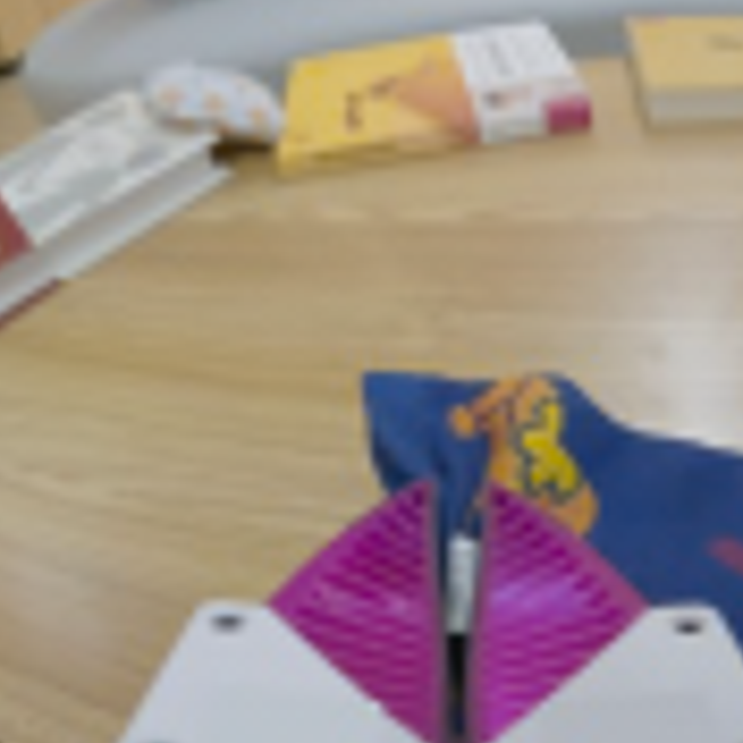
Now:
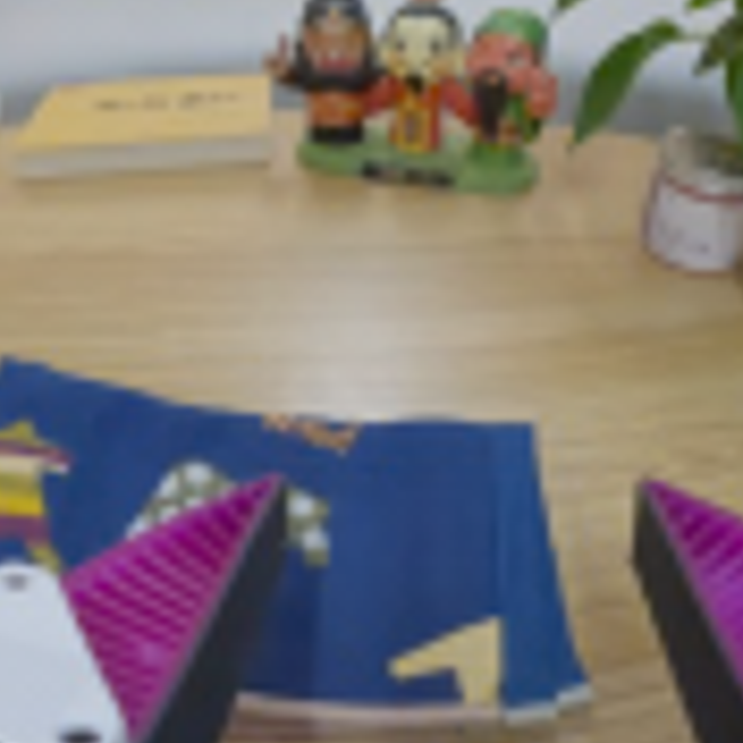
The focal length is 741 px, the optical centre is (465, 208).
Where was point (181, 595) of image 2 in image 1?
on the gripper
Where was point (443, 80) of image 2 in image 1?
out of view
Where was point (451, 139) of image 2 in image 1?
out of view
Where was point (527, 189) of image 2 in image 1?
out of view
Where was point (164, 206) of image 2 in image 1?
out of view
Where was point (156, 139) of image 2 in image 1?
out of view
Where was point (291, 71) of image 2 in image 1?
out of view
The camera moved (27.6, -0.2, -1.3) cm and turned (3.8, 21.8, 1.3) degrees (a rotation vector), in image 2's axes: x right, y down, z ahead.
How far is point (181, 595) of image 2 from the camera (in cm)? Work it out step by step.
In image 1: it moves with the camera, so can't triangulate
Depth by eye ≈ 10.3 cm
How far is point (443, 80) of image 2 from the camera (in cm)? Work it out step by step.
In image 1: out of view, so can't triangulate
Depth by eye ≈ 51.9 cm
